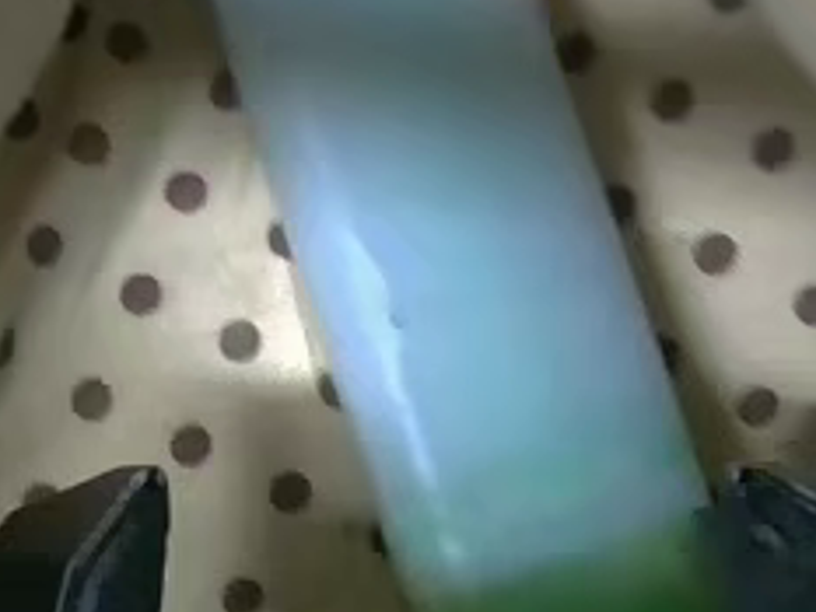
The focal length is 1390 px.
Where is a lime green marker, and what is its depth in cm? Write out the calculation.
Position in the image: (411, 250)
Opposite edges: (327, 352), (626, 253)
Apparent span = sqrt((626 - 327)**2 + (352 - 253)**2) = 315 px
True span ~ 2.4 cm
Distance from the camera = focal length * true span / apparent span = 1390 * 2.4 / 315 = 10.6 cm
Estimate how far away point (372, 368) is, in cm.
10.5
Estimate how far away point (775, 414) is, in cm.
11.5
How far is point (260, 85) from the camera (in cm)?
10.6
